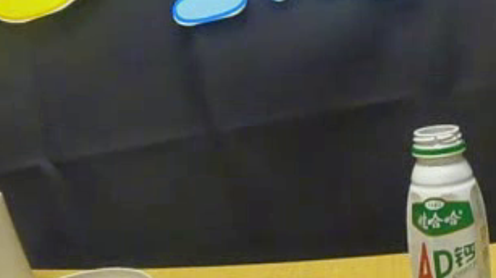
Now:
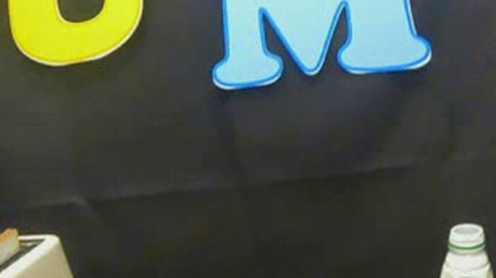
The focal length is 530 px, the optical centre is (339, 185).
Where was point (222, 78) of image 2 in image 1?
[183, 14]
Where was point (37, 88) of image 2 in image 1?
[5, 48]
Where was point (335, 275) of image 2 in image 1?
[319, 235]
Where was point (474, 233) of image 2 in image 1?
[444, 132]
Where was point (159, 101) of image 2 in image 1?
[122, 48]
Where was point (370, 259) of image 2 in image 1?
[360, 214]
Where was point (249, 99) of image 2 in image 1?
[215, 36]
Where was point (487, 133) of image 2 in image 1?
[495, 59]
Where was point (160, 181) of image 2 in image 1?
[124, 136]
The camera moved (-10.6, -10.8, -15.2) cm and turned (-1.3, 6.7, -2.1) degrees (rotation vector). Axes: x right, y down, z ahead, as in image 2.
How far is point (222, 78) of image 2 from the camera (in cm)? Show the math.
Match in image 1: (183, 14)
Lens distortion: too large to triangulate
Depth by eye: about 82.1 cm
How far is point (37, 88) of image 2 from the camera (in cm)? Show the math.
Match in image 1: (5, 48)
Lens distortion: too large to triangulate
Depth by eye: about 81.0 cm
